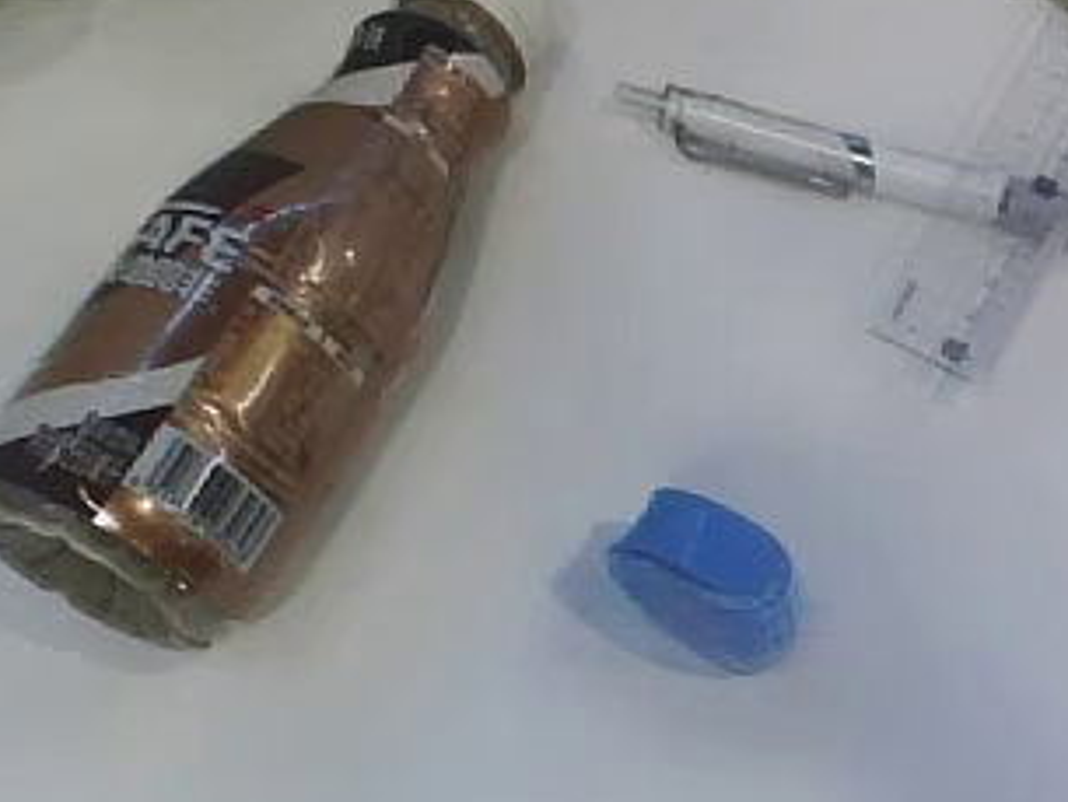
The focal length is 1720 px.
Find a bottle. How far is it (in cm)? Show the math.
Position in the image: (159, 471)
Edges: (168, 200), (410, 361)
Size in pixels = √((410 − 168)² + (361 − 200)²) = 291 px
True size ≈ 5.5 cm
Depth = focal length × true size ÷ size in pixels = 1720 × 5.5 ÷ 291 = 32.5 cm
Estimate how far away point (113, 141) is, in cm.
39.9
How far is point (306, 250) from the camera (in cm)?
33.2
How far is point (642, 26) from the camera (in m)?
0.423
